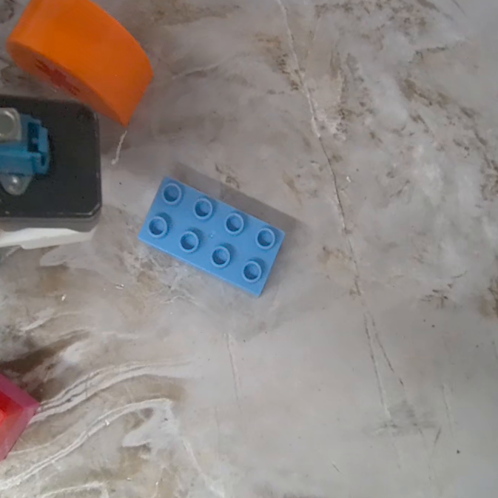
A gripper closing on the small blue square brick @ (225, 242) needs an opening of about 31 mm.
Taking its longest dimension, the small blue square brick @ (225, 242) measures about 63 mm.
